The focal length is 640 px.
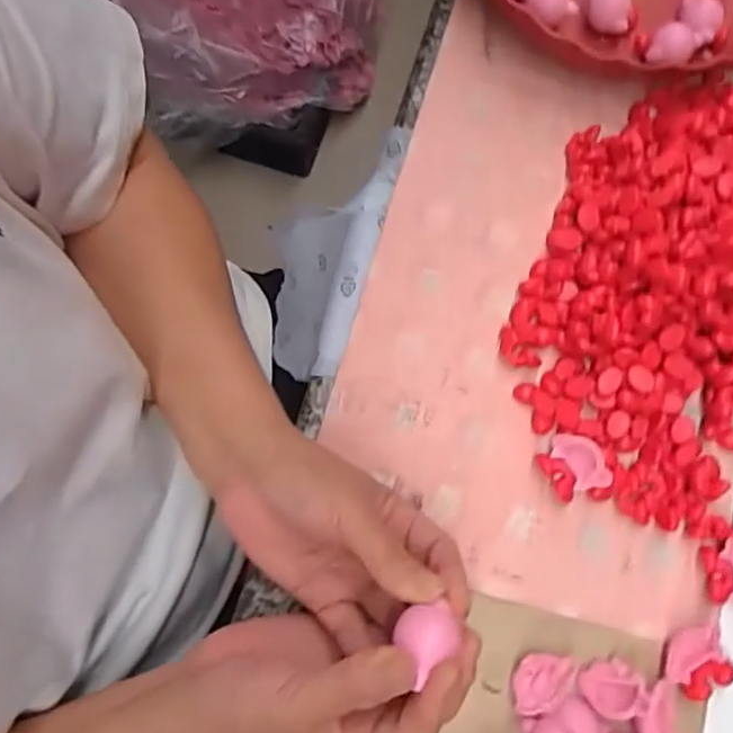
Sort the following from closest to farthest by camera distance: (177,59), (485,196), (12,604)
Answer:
(12,604), (485,196), (177,59)

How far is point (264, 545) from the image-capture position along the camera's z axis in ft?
1.070

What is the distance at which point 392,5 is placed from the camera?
4.978 feet

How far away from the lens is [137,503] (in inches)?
13.95

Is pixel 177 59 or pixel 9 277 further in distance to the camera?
pixel 177 59

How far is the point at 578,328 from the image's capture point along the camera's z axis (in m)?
0.360

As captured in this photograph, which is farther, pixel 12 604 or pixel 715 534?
pixel 715 534

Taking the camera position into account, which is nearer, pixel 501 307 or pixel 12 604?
pixel 12 604

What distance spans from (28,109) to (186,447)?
0.171 meters

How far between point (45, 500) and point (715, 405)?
0.354 meters

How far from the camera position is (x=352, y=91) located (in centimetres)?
115.9

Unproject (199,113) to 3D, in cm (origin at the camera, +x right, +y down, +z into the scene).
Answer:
(-27.3, -42.5, 107.5)

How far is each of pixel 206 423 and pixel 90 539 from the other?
7.8 centimetres

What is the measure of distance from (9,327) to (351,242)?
0.204 m

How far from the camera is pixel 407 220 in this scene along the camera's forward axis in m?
0.393

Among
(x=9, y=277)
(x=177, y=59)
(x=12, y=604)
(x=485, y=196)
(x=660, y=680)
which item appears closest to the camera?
(x=9, y=277)

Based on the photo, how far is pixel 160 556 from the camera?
15.89 inches

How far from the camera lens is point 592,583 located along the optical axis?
1.175 ft

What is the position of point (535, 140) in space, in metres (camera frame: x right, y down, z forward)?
(0.116, -0.155, 0.420)

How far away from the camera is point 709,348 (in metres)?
0.363

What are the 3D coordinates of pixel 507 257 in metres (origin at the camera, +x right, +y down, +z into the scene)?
(0.089, -0.069, 0.390)

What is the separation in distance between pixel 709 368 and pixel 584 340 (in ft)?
0.256

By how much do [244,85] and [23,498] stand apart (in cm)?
93.1
